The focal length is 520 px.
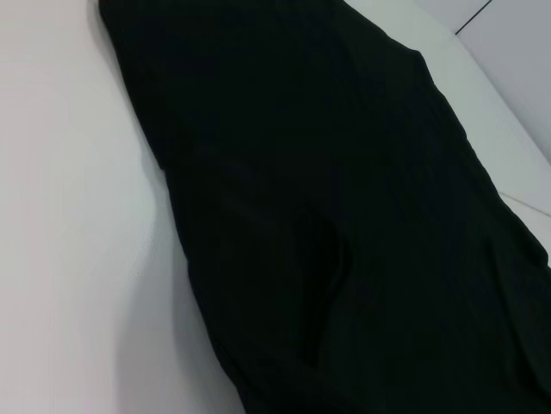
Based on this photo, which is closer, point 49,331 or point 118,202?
point 49,331

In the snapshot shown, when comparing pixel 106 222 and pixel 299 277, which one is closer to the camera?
pixel 106 222

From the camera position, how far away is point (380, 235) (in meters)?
0.391

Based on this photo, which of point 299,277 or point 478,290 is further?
point 478,290

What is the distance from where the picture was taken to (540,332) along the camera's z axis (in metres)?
0.461

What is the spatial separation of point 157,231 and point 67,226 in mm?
44

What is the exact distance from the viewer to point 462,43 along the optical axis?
114.7 centimetres

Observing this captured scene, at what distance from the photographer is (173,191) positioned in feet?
0.920

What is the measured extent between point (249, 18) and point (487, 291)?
32.0cm

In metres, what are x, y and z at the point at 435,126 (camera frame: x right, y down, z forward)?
(0.201, -0.101, 0.642)

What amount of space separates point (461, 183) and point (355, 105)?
0.505 feet

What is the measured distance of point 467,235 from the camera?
0.498 metres

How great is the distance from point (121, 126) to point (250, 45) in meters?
0.197

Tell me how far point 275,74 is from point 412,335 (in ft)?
0.782

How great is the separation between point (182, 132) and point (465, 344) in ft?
0.806

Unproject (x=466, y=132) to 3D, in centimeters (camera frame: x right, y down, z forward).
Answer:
(26.9, -10.6, 72.3)

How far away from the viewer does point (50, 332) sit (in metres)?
0.194

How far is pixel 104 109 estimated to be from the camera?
0.285 metres

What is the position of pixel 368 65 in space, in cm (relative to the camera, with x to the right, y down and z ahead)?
(11.6, -17.0, 62.2)

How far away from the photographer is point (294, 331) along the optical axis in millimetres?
272

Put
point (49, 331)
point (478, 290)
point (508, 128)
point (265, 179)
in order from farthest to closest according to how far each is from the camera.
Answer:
point (508, 128)
point (478, 290)
point (265, 179)
point (49, 331)

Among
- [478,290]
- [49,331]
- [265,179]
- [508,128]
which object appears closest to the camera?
[49,331]

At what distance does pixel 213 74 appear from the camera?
379 mm
